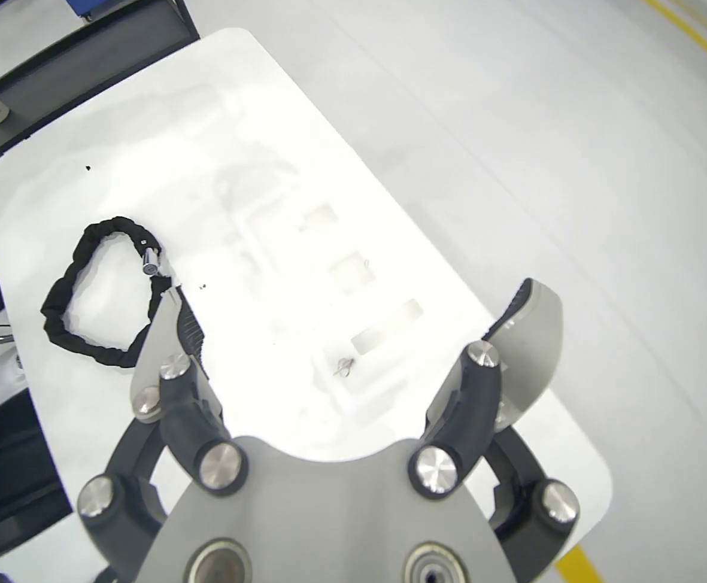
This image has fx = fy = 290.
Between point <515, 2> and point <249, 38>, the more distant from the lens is point <515, 2>.
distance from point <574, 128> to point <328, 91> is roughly 1.061 meters
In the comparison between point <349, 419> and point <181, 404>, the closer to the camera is point <181, 404>.
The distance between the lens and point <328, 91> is 1.147 meters.
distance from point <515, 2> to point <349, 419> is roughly 2.043 meters
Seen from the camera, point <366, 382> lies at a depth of 0.347 meters.
